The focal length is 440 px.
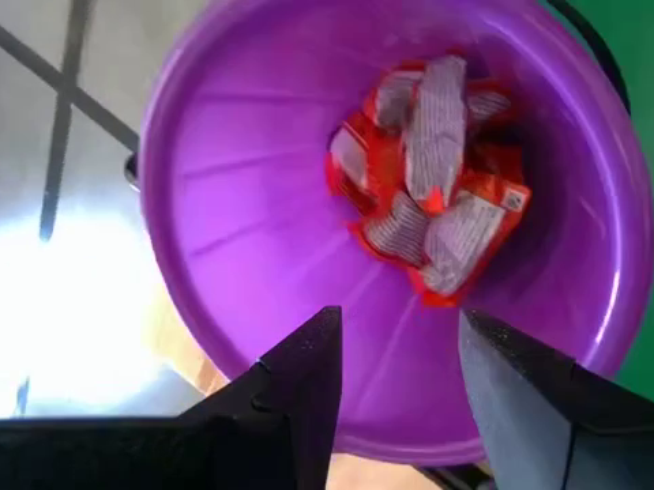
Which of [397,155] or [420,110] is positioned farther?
[397,155]

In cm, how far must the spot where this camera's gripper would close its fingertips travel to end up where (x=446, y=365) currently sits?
9.5

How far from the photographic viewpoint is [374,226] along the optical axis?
214mm

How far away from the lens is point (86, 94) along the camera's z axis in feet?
5.056

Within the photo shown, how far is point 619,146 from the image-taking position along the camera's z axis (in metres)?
0.097

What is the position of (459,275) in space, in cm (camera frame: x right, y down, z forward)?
(6.3, 1.5, 20.6)

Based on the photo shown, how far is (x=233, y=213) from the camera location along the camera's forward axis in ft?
0.656

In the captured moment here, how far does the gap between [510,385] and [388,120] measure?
0.536 feet

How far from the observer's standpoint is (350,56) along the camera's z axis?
18.3 cm

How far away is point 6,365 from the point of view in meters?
2.616

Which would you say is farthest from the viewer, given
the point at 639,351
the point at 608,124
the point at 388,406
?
the point at 639,351

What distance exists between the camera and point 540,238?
19.2cm

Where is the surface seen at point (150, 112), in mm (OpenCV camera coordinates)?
(-59, -45, 154)

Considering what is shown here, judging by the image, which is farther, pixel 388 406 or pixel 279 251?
pixel 279 251

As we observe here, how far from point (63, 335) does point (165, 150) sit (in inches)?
95.26

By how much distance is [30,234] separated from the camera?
6.623 ft

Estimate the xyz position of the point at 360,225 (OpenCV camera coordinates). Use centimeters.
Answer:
(1.7, -1.0, 21.9)

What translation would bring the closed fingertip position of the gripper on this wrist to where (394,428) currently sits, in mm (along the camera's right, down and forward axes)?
(7, 51, 60)

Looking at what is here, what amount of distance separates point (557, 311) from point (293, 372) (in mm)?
118

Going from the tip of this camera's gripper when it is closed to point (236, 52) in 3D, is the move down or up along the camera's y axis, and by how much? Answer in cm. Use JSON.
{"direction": "up", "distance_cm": 8.3}

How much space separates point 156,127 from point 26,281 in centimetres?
244.6

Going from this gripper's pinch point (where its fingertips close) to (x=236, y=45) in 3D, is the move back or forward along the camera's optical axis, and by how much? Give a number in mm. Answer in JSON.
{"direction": "forward", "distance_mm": 35}

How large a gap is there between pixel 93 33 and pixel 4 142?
0.743 meters

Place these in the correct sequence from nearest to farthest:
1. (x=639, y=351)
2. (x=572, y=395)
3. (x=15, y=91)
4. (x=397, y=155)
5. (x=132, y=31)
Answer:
1. (x=572, y=395)
2. (x=397, y=155)
3. (x=639, y=351)
4. (x=132, y=31)
5. (x=15, y=91)

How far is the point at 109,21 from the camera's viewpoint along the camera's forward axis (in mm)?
1381

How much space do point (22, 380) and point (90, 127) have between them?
5.844 feet

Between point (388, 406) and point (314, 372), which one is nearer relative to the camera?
point (314, 372)
